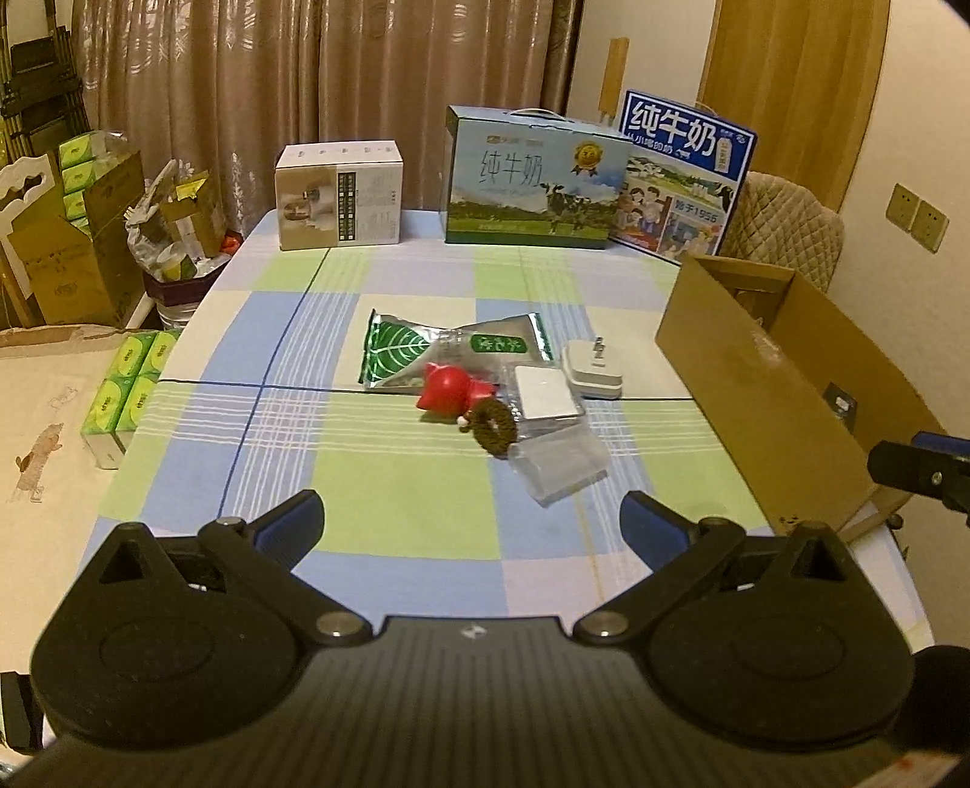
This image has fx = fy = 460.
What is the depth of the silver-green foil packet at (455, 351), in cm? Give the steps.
Real span ≈ 19.3 cm
Edges: (363, 351), (552, 353)
Span in the image = √((552 - 363)² + (353 - 351)²) = 189 px
Depth = focal length · real span / span in the image = 460 · 19.3 / 189 = 47.0 cm
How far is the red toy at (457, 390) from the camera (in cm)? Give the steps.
Real span ≈ 4.3 cm
Edges: (451, 416), (463, 369)
Span in the image = √((463 - 451)² + (416 - 369)²) = 49 px
Depth = focal length · real span / span in the image = 460 · 4.3 / 49 = 40.4 cm
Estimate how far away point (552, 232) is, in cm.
68.5
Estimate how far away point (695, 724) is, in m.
0.04
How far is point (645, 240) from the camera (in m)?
0.73
